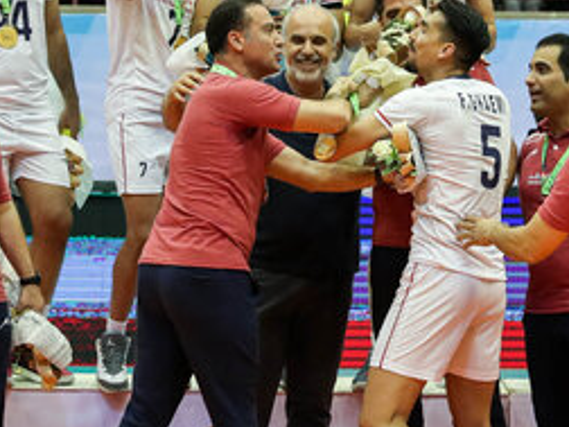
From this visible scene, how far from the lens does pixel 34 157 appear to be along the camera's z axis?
25.7 feet

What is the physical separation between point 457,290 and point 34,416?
247 centimetres

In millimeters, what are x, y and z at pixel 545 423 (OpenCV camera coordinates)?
(1104, 890, 6516)

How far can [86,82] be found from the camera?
537 inches

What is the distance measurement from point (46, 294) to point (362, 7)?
218 cm

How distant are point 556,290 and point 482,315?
56cm

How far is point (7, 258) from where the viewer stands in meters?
6.83

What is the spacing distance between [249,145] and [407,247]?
1033mm

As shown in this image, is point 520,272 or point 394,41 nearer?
point 394,41

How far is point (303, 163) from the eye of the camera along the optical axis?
19.6ft

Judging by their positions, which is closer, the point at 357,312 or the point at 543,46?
the point at 543,46

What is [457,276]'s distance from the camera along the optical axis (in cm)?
590

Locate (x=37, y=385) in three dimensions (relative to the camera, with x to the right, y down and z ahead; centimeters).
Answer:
(-117, 81, 744)

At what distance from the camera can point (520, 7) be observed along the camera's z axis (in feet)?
52.0

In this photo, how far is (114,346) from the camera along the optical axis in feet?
24.3

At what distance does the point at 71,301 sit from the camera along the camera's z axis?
451 inches

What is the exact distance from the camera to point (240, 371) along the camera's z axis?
19.3 feet

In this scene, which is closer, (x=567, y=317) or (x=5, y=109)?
(x=567, y=317)

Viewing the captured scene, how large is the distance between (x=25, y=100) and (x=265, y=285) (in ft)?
6.28

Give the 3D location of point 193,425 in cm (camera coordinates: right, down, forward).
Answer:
(-43, 101, 740)

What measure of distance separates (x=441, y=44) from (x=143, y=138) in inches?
90.2

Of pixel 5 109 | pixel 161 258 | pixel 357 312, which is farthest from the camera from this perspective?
pixel 357 312

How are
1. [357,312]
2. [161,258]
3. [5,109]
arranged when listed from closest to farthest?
[161,258] < [5,109] < [357,312]
